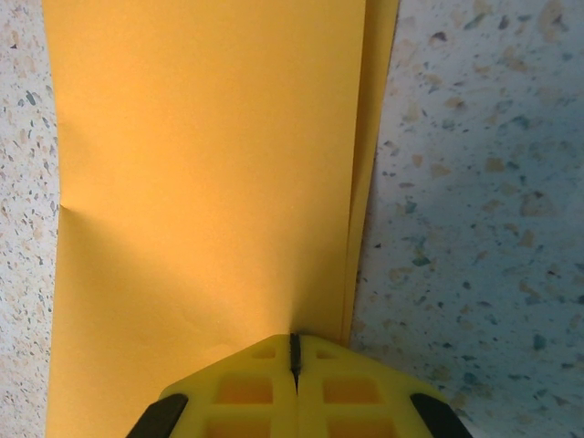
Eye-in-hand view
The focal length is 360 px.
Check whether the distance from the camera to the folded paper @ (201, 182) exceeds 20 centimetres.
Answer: nope
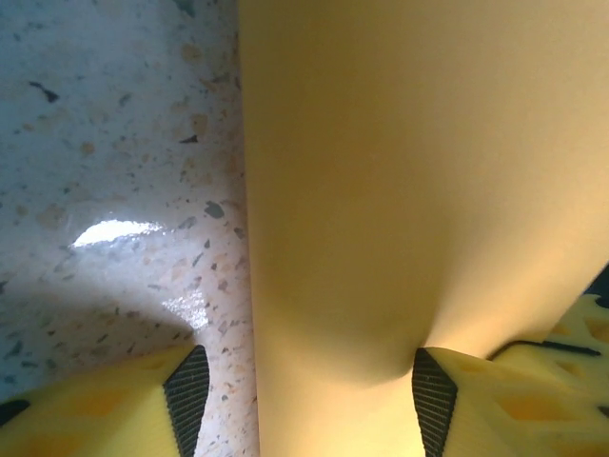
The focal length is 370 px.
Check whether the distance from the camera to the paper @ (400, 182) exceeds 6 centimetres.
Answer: yep
